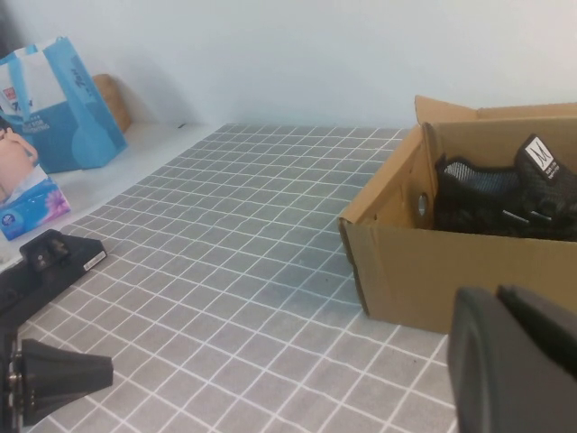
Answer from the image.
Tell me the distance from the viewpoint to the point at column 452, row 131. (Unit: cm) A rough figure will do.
about 63 centimeters

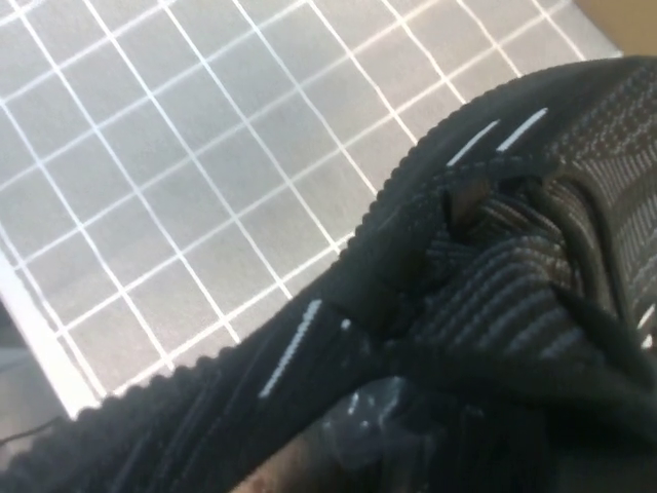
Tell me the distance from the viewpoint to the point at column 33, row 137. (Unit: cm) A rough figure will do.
about 38 centimeters

